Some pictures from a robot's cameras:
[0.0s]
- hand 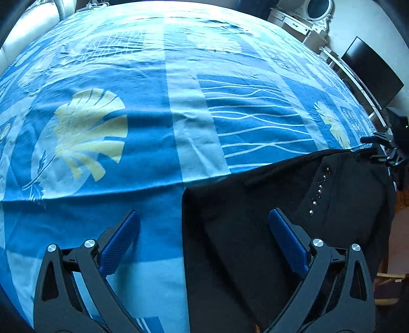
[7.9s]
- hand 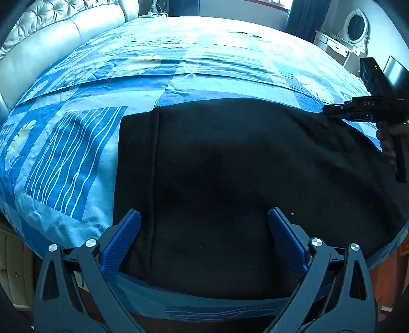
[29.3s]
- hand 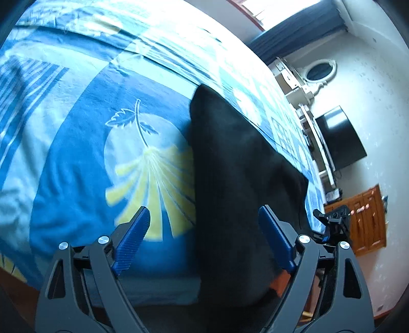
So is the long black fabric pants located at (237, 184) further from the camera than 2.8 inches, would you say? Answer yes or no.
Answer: Yes
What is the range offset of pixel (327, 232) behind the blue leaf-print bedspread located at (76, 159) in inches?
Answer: 7 inches
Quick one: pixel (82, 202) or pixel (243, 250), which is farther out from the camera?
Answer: Pixel (243, 250)
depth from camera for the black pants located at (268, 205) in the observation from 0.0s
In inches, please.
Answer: 5 inches
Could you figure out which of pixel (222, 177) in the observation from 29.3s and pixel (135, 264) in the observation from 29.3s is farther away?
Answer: Pixel (222, 177) in the observation from 29.3s
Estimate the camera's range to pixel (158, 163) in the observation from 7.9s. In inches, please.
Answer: 5 inches
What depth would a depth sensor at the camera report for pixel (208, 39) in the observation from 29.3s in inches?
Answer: 19 inches
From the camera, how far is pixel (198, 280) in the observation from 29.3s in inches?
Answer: 5 inches
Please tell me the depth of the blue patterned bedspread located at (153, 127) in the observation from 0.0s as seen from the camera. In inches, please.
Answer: 5 inches
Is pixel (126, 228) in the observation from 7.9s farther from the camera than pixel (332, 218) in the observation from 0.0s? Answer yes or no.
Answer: No
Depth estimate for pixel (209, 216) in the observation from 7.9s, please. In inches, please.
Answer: 4 inches
